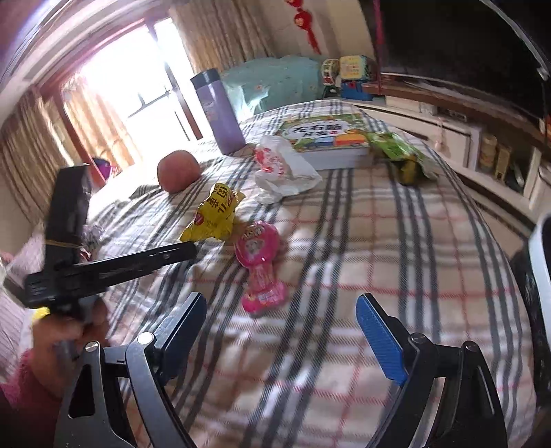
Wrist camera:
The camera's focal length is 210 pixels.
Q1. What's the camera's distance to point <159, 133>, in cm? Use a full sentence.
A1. In camera coordinates, point <159, 133> has a depth of 287 centimetres.

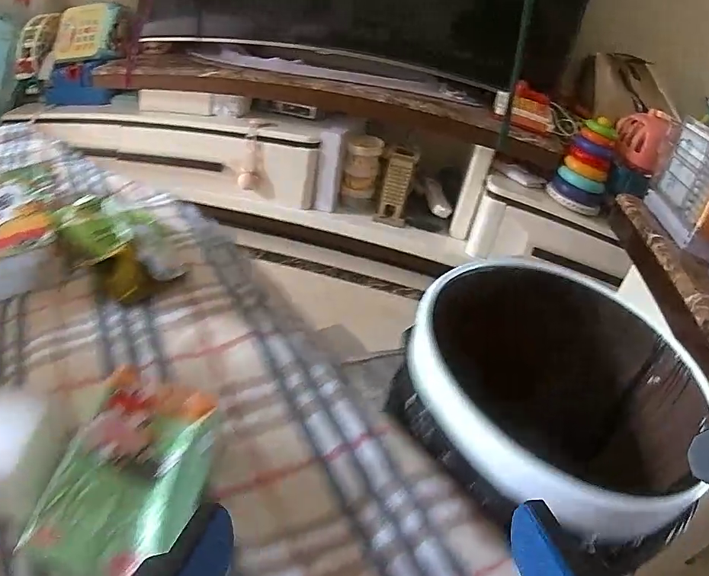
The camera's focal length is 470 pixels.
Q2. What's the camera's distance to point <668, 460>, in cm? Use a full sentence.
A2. In camera coordinates, point <668, 460> has a depth of 25 centimetres.

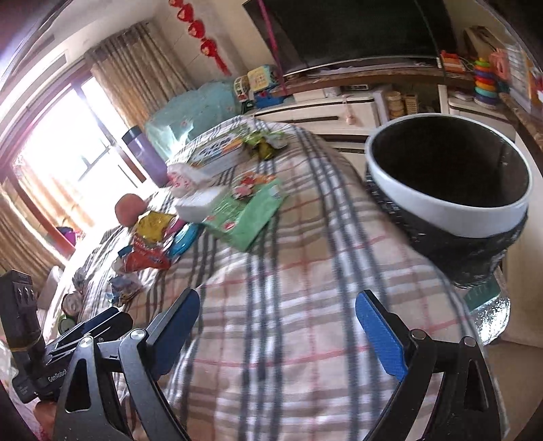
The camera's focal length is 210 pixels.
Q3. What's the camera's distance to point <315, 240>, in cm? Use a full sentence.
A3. In camera coordinates, point <315, 240> has a depth of 18 centimetres.

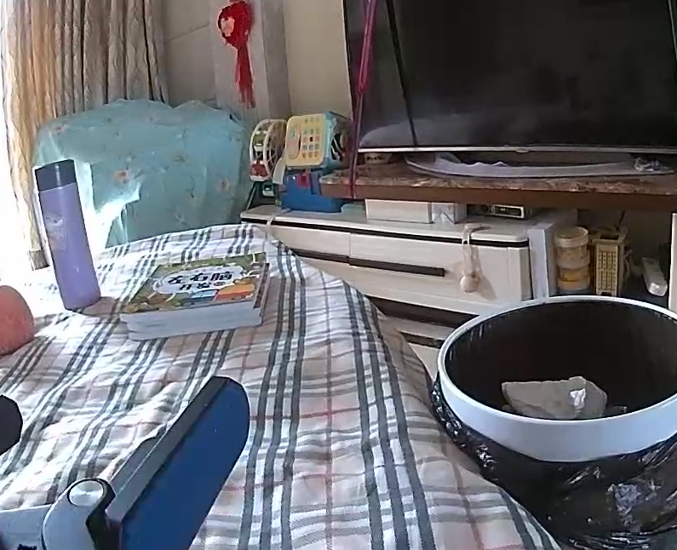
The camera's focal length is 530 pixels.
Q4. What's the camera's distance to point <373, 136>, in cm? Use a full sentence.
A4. In camera coordinates, point <373, 136> has a depth of 174 centimetres.

